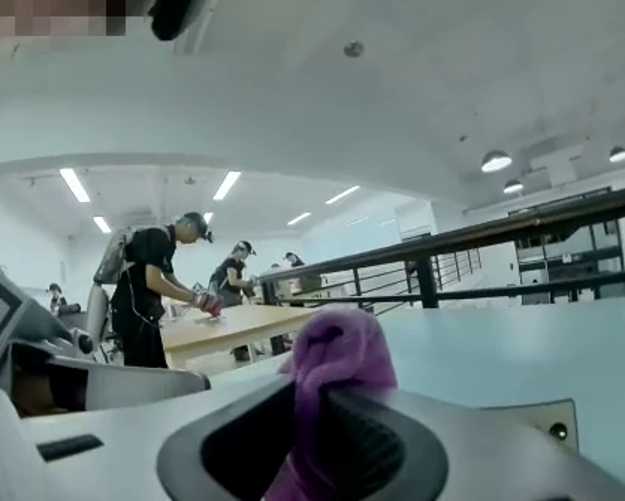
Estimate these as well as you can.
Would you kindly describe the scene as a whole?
This is a bright indoor workspace with white walls and ceiling, where several people in dark clothes and caps are standing and working at tables. A dark railing runs across the right side of the view. In the foreground, a piece of purple fabric is held at a grey and black gripper.

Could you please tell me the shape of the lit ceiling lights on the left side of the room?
They are long, narrow rectangular strips.

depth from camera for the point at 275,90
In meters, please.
2.40 m.

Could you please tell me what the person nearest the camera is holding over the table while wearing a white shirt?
The shirt is black, not white; the held item looks reddish.

